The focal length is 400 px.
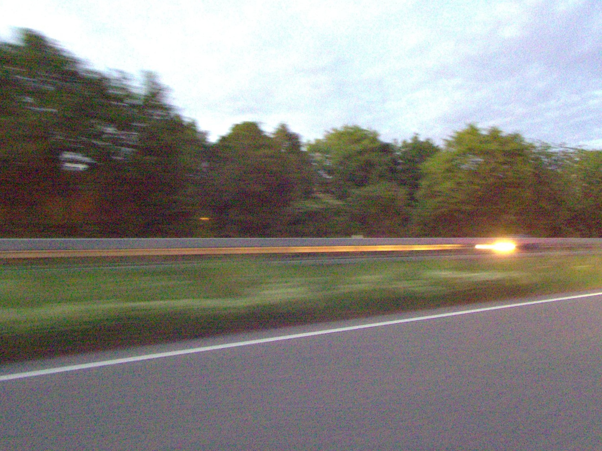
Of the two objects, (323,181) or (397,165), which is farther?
(397,165)

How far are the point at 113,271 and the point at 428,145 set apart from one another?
155ft

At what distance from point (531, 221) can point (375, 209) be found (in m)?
16.5

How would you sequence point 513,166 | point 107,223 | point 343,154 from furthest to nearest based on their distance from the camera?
point 343,154 → point 513,166 → point 107,223

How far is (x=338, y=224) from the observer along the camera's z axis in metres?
26.2

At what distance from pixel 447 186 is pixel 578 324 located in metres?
25.1

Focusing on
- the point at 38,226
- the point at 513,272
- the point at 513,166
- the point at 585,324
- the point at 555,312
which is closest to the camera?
the point at 585,324

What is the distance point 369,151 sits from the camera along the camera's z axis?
40.7 m

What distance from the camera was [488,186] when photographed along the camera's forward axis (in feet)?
99.9

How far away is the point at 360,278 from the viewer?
7167 millimetres

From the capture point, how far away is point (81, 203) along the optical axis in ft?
59.8

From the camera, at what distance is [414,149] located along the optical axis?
49.1 metres

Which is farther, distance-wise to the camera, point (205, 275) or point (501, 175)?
point (501, 175)

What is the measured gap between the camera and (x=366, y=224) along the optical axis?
27.8 m

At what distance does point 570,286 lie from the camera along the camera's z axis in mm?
9526

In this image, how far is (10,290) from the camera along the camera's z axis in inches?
212

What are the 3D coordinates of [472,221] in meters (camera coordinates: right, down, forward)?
(13.81, -0.27, 32.06)

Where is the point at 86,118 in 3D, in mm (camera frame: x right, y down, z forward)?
(-9386, -4510, 17811)

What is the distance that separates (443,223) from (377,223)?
723 cm

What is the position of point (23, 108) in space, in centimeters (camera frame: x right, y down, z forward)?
(-1051, -426, 1551)

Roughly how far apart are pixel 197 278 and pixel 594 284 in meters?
9.76

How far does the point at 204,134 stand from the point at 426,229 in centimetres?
2138

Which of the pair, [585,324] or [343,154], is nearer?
[585,324]
